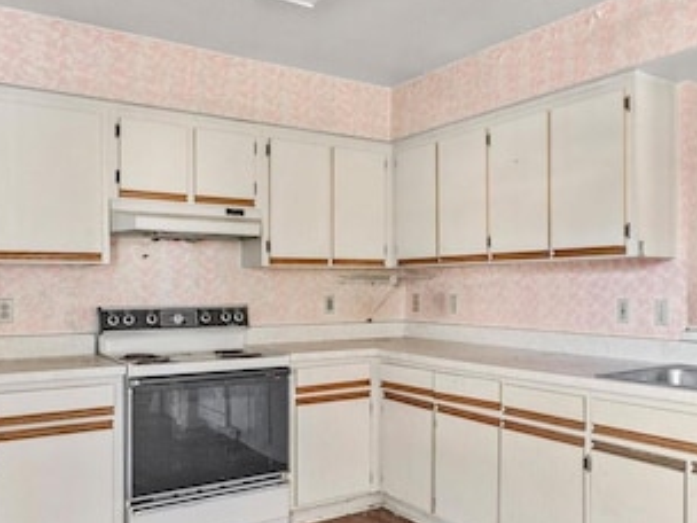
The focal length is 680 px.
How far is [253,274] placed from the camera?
4.30 metres

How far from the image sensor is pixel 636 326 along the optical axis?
3175 mm

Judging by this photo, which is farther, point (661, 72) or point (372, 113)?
point (372, 113)

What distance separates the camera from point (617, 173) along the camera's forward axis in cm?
297

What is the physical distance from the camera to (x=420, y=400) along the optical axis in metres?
3.62

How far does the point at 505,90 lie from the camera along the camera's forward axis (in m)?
3.66

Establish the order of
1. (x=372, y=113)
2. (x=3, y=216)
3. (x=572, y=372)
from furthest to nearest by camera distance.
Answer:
(x=372, y=113) → (x=3, y=216) → (x=572, y=372)

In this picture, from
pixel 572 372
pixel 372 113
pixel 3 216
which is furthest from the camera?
pixel 372 113

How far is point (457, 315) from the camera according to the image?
4368mm

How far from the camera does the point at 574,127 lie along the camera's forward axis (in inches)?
126

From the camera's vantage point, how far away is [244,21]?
3563 mm

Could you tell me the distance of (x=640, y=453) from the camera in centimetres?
243

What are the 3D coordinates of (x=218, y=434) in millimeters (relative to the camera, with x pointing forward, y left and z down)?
(3509, 640, 881)

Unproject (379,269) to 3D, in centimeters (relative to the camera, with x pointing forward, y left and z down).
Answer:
(462, -23, 6)

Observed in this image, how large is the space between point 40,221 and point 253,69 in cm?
148

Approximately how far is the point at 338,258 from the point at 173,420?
1439mm

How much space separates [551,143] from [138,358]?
7.68 ft

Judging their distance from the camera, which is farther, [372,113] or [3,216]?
[372,113]

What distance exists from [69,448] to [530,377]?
6.83ft

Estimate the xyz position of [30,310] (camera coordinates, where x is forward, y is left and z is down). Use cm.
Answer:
(368, 160, 26)

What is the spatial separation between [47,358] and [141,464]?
0.75 m

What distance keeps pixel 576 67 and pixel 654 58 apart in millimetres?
460

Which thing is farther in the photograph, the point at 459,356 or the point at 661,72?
the point at 459,356
